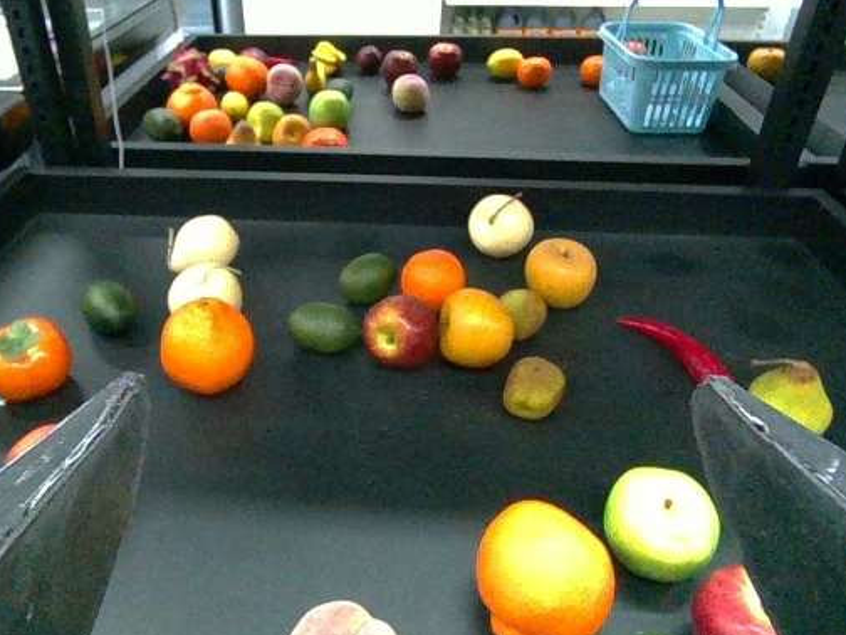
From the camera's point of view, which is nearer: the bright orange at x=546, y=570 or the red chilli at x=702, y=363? The bright orange
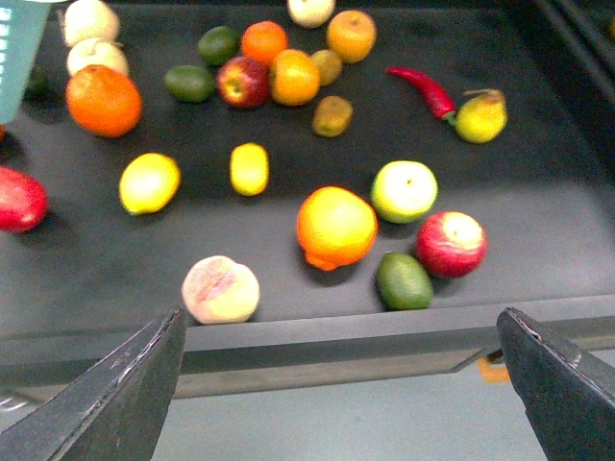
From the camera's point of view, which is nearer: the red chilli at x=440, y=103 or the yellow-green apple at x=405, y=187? The yellow-green apple
